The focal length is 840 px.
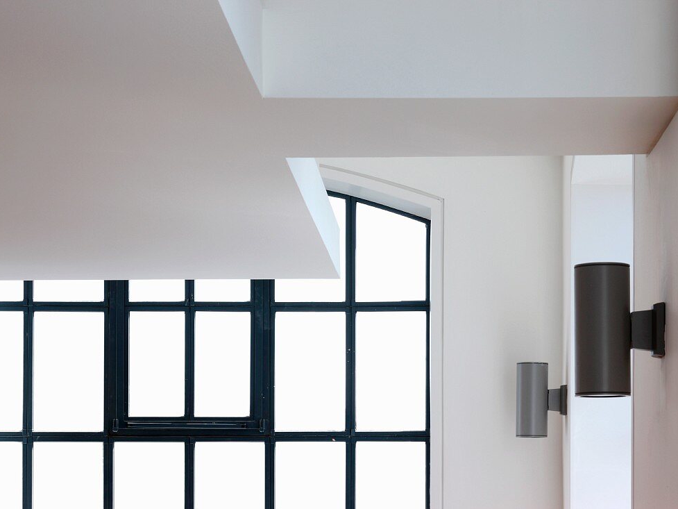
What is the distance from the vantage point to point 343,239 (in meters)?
7.55

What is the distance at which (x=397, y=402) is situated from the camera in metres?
7.44

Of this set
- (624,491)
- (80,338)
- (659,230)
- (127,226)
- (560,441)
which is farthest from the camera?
(80,338)

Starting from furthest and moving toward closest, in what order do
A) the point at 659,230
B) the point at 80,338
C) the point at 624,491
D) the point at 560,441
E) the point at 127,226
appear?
the point at 80,338
the point at 560,441
the point at 624,491
the point at 127,226
the point at 659,230

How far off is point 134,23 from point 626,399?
4.53m

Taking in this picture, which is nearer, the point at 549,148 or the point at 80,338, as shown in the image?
the point at 549,148

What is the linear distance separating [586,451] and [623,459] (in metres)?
0.23

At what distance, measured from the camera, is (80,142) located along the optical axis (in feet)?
8.94

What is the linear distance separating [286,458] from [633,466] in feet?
15.1

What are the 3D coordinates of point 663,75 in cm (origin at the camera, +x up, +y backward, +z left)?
(51, -238, -93)

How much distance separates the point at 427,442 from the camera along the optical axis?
7352 mm

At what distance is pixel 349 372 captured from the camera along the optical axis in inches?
294

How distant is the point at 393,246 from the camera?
7563 millimetres

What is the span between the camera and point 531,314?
666 cm

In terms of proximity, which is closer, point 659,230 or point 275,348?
point 659,230

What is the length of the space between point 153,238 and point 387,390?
3659 millimetres

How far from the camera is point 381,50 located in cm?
241

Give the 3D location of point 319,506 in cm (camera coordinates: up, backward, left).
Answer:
(-221, -736, 17)

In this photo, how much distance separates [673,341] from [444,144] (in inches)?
39.7

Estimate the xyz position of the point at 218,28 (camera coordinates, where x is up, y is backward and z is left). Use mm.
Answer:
(503, -1863, 267)

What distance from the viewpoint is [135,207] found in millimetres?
3636

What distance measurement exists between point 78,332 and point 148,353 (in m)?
0.68

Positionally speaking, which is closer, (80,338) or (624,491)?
(624,491)
